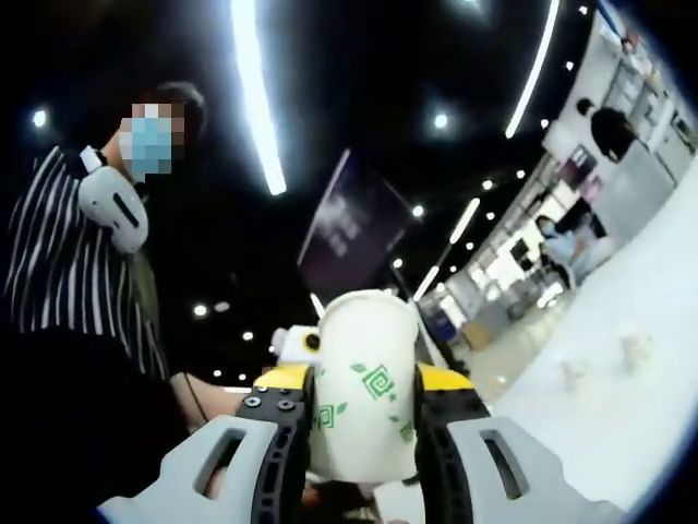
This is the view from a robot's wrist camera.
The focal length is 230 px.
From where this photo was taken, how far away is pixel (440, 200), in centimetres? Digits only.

350.0

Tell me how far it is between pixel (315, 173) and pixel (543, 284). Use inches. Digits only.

181.0

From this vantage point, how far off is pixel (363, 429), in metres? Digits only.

0.075

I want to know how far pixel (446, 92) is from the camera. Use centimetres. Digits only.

200.4

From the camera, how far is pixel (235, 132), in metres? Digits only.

1.494

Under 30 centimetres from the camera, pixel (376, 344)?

Yes.

